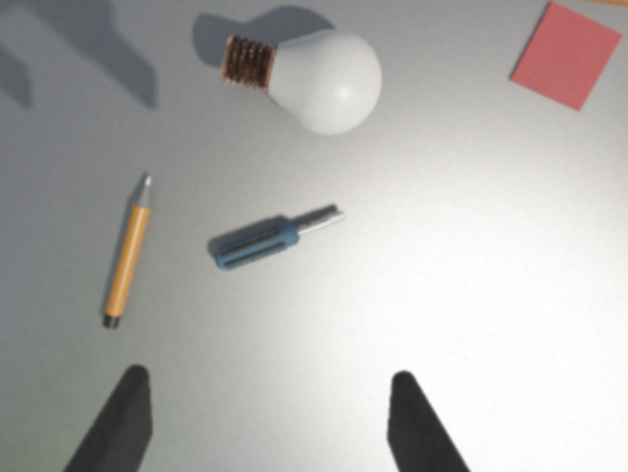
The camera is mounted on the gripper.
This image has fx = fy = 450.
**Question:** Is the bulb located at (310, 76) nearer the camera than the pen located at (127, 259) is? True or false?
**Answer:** True

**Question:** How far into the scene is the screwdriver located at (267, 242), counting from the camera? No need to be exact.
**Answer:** 28 cm

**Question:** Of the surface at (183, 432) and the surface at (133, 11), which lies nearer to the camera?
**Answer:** The surface at (133, 11)

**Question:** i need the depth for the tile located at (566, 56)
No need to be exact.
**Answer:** 28 cm

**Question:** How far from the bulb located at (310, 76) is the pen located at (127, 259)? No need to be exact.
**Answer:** 16 cm

